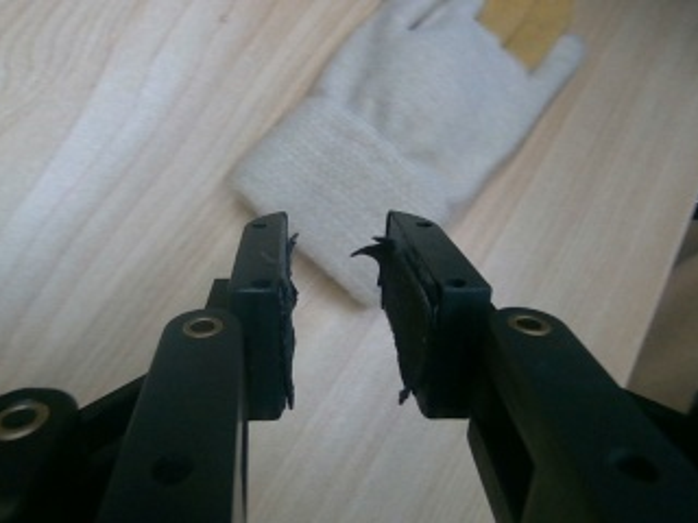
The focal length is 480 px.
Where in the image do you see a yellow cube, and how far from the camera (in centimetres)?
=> Can't see any yellow cube
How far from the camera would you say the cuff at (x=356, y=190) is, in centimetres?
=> About 18.0 cm
